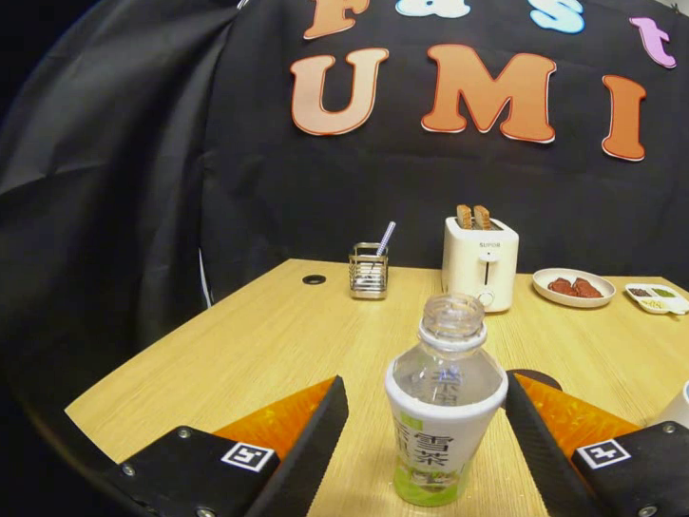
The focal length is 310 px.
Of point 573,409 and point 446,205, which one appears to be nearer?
point 573,409

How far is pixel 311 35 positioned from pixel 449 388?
3.487 ft

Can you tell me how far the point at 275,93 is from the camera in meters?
0.811

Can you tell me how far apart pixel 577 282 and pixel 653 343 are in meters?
0.267

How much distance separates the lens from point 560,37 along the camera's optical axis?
50.7cm

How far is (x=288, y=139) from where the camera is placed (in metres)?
0.839

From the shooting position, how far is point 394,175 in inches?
30.32

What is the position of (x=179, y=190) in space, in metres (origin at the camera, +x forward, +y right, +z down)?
(0.852, -0.532, -0.228)

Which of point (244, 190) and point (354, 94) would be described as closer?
point (354, 94)

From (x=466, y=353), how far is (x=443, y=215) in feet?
2.278

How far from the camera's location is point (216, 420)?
0.294 meters

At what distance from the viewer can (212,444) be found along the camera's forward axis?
0.255ft

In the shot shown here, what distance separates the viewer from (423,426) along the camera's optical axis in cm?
12.0

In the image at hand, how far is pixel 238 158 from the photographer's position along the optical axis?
90.1 cm

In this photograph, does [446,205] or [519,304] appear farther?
[446,205]

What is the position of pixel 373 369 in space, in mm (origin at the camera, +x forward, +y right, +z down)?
(391, 32, 168)

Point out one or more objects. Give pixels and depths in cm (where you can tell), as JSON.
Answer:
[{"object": "wooden table", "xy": [267, 345], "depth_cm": 45.5}, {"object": "white toaster", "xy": [482, 264], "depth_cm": 48.0}, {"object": "wire holder", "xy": [369, 269]}, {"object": "dark round coaster", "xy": [539, 374]}, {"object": "small divided dish", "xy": [660, 298], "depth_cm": 41.8}]

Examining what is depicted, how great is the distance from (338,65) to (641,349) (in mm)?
1044
